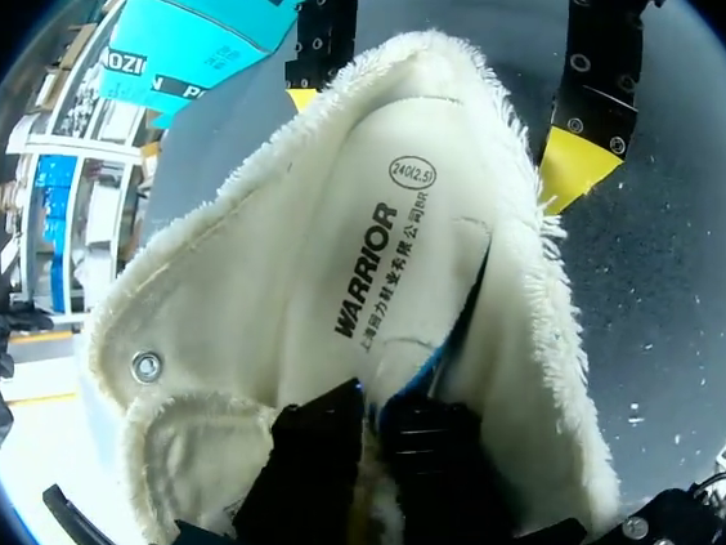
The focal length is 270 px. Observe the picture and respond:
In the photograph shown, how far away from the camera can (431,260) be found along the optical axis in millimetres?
85

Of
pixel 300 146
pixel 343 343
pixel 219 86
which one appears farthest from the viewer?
pixel 219 86

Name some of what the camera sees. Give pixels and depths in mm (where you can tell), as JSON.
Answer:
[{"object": "printed insole", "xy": [376, 239], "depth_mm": 92}, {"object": "shoe", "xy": [222, 304]}]

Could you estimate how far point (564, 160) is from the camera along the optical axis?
7.8cm

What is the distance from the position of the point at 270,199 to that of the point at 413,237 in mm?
47

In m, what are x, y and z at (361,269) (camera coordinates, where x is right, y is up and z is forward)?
(-0.001, 0.001, 0.094)

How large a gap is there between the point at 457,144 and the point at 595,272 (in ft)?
0.224

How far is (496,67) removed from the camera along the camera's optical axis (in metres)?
0.089

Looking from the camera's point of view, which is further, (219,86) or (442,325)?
(219,86)

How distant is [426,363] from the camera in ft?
0.278

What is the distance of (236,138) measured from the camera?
186 mm

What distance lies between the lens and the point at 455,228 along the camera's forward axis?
82 mm

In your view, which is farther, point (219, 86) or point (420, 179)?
point (219, 86)

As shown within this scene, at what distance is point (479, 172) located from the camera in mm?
78

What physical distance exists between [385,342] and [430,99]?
89 mm

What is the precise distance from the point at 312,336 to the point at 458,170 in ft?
0.260

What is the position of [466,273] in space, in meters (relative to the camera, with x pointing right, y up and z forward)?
(0.032, 0.000, 0.080)

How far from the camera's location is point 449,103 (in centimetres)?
8.1
